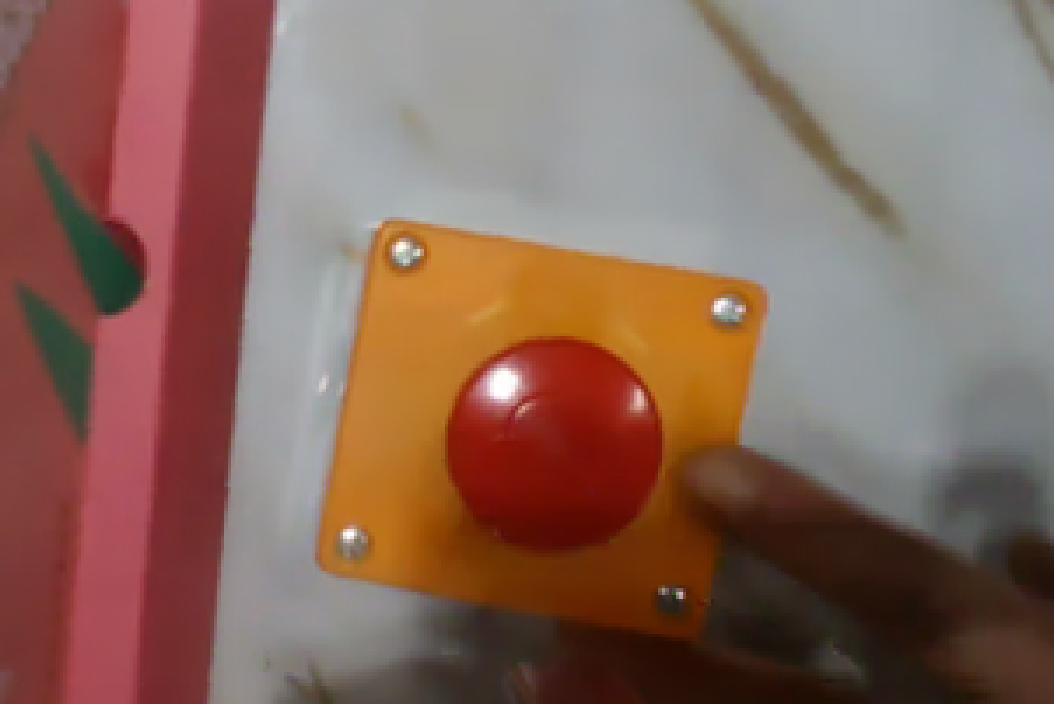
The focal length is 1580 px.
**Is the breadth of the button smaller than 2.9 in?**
Yes.

